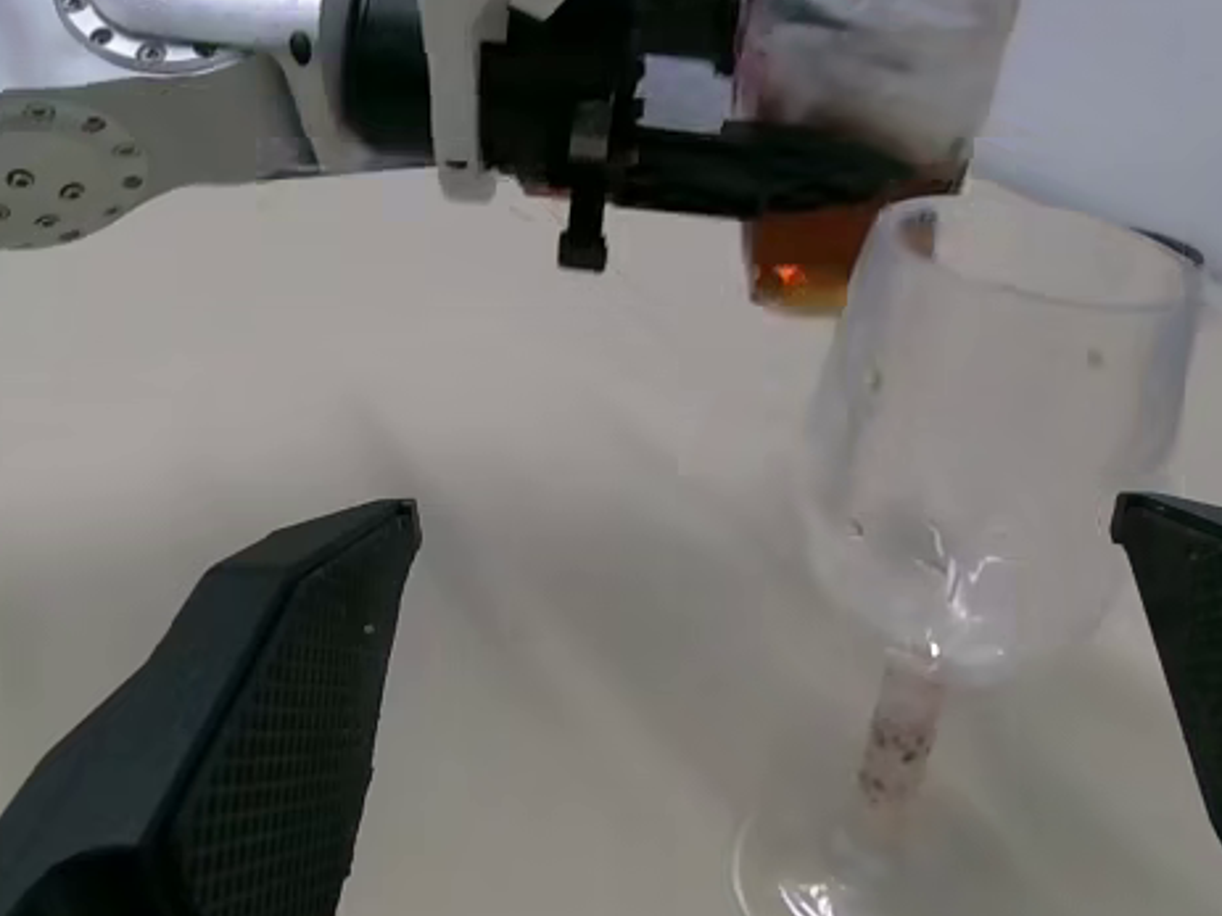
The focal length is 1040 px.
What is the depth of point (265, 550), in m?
0.08
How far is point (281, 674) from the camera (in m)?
0.07
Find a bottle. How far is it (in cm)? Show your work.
Location: (869, 51)
Edge pixels: (740, 55), (1001, 55)
Size in pixels = 1001 - 740 = 261 px
Physical size ≈ 6.5 cm
Depth = focal length × physical size / size in pixels = 1040 × 6.5 / 261 = 25.9 cm
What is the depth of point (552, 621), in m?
0.35
